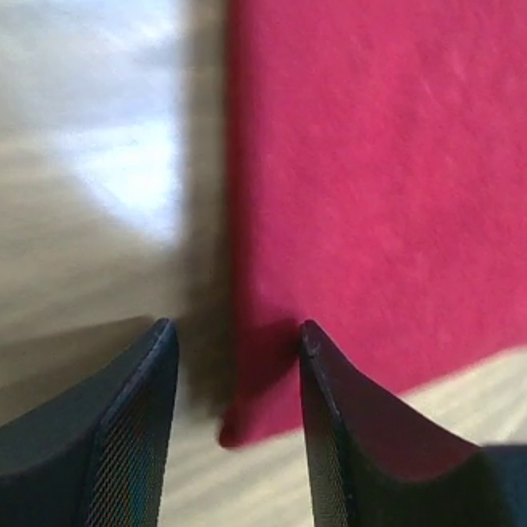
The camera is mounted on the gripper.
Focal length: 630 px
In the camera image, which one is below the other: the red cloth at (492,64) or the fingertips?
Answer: The fingertips.
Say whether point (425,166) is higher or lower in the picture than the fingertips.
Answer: Higher.
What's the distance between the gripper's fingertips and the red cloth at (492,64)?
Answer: About 4.3 in.
